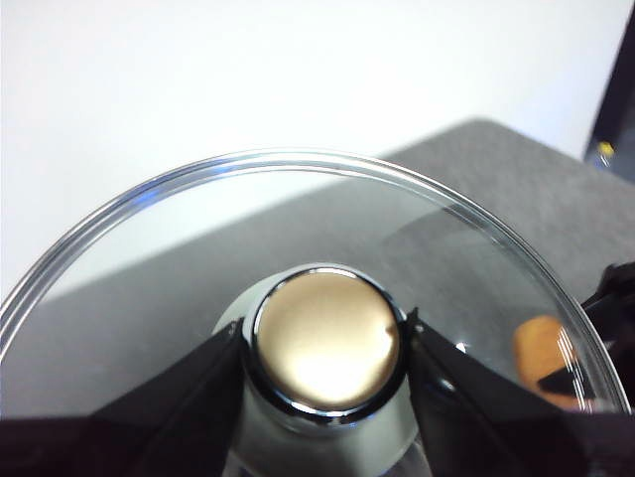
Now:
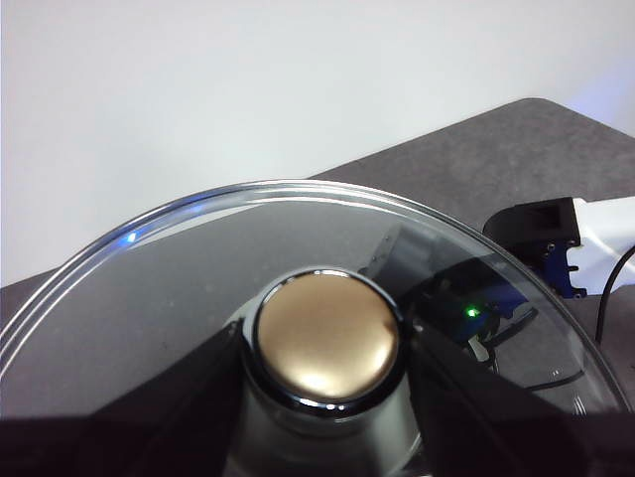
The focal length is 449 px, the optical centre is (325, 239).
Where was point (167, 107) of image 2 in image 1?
[84, 138]
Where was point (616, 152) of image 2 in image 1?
[564, 176]
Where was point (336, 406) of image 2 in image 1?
moved
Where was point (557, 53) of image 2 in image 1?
[501, 74]
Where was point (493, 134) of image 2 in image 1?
[443, 158]
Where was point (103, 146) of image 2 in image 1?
[7, 185]
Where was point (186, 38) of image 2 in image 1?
[104, 60]
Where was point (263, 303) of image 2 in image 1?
moved
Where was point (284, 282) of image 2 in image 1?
moved
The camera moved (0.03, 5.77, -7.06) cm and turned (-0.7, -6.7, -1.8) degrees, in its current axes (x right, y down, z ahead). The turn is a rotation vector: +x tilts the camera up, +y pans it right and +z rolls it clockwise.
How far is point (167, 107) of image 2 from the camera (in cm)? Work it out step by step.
Same point in image 1: (84, 138)
Lens distortion: small
Corrected for the turn = (84, 138) rotated by (0.7, 6.7, 1.8) degrees = (150, 131)
Disparity in y = 131 - 107 = 24 px
Pixels from centre = 131 - 239 = -108 px
Depth = (focal length * move down - pixels from centre * move ahead) / disparity = (449 * 5.77 - (-108) * (-7.06)) / 24 = (2590.73 - 762.48) / 24 = 1828.25 / 24 = 76.2 cm
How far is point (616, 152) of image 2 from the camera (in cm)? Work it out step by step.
Same point in image 1: (564, 176)
Lens distortion: small
Corrected for the turn = (564, 176) rotated by (0.7, 6.7, 1.8) degrees = (639, 174)
Disparity in x = 639 - 616 = 23 px
Pixels from centre = 639 - 325 = 314 px
Depth = (focal length * move right - pixels from centre * move ahead) / disparity = (449 * 0.03 - 314 * (-7.06)) / 23 = (13.47 - (-2216.84)) / 23 = 2230.31 / 23 = 97.0 cm
